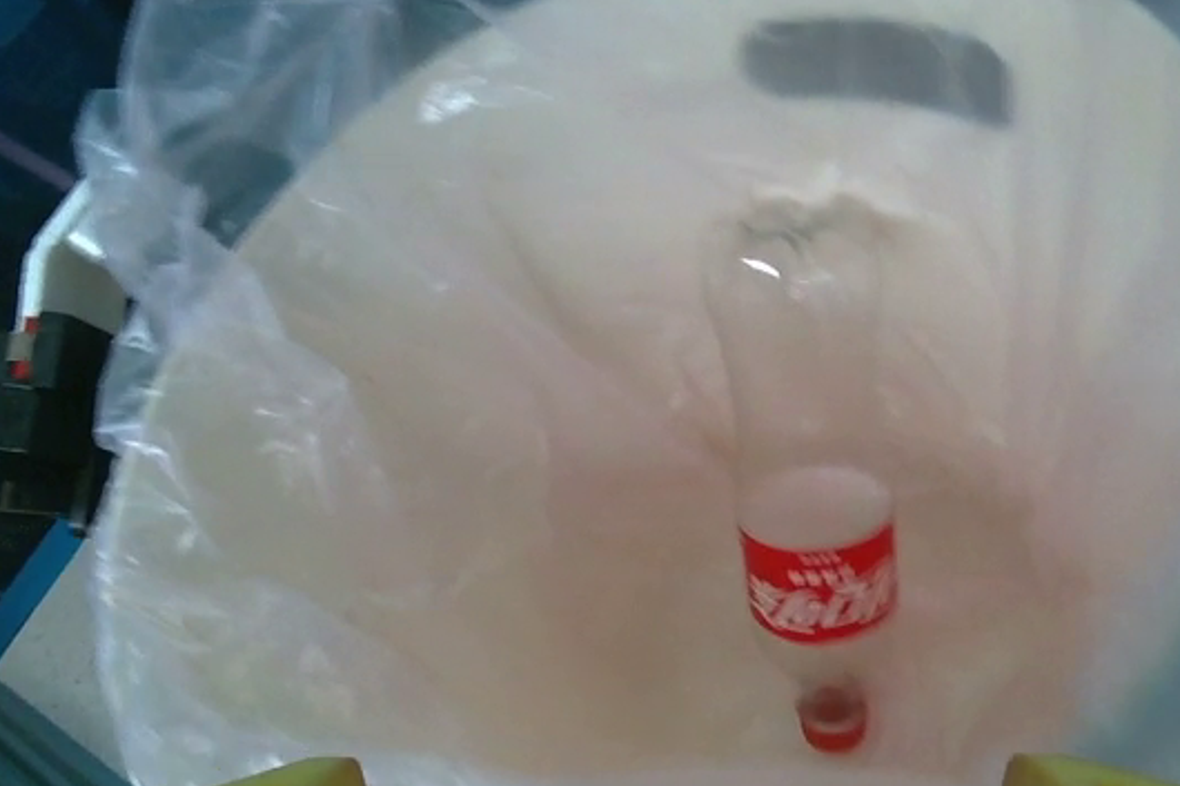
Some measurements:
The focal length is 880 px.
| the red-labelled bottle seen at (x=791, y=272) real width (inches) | 2.4 |
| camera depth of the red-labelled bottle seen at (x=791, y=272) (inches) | 12.5 |
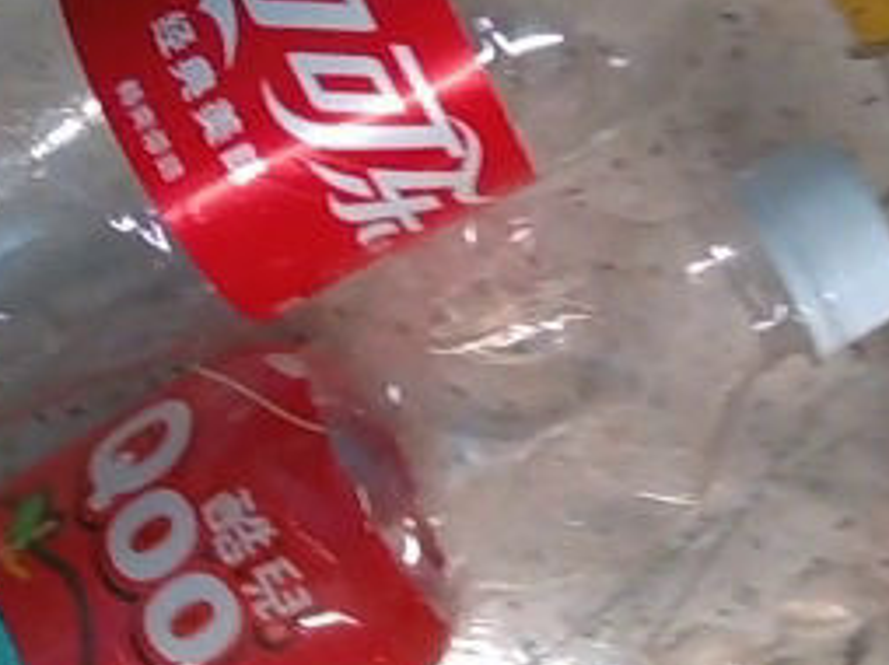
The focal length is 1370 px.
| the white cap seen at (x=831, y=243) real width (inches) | 0.7 |
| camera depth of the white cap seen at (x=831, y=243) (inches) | 7.5 |
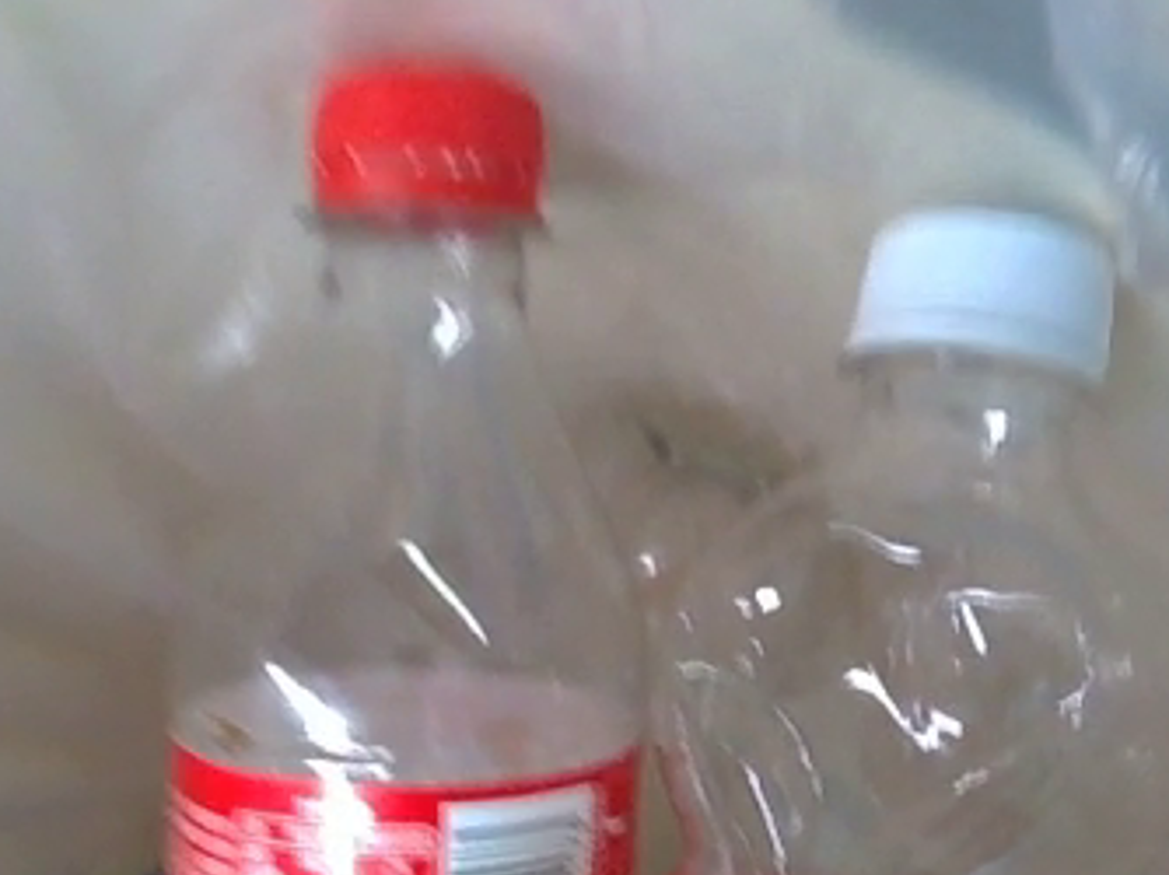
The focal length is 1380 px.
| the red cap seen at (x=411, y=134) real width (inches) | 0.7 |
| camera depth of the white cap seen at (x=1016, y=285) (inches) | 6.0 |
